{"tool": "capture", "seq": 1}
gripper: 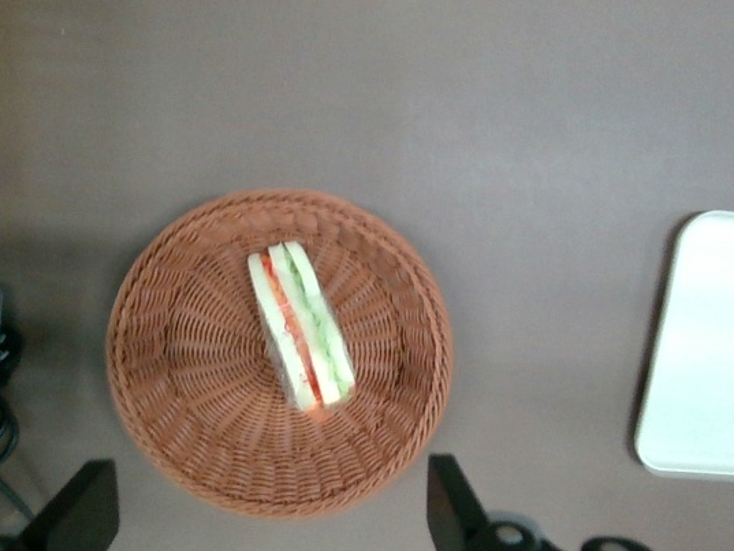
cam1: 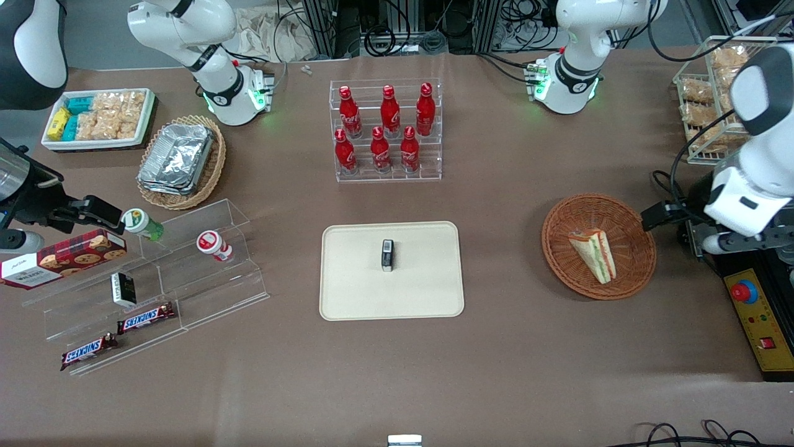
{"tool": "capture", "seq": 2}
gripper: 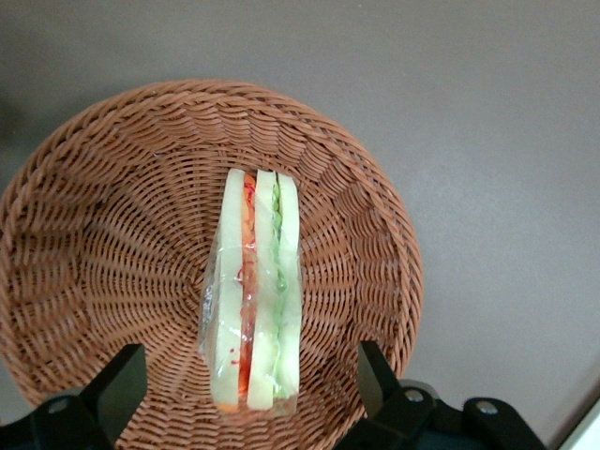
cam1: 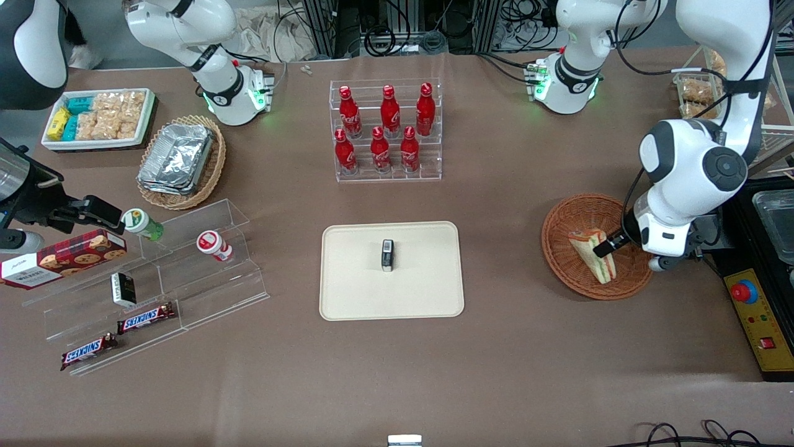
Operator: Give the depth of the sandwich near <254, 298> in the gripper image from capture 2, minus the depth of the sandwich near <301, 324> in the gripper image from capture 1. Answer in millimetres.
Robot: -207
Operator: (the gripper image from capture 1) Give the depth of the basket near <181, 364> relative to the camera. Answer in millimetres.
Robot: 483
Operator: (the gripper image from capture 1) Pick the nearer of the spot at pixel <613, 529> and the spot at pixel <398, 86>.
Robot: spot at pixel <398, 86>
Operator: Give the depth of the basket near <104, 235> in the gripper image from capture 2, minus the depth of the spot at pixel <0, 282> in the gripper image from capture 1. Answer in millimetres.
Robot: -190
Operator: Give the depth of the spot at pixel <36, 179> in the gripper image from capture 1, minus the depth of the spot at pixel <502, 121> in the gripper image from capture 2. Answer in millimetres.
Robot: 165
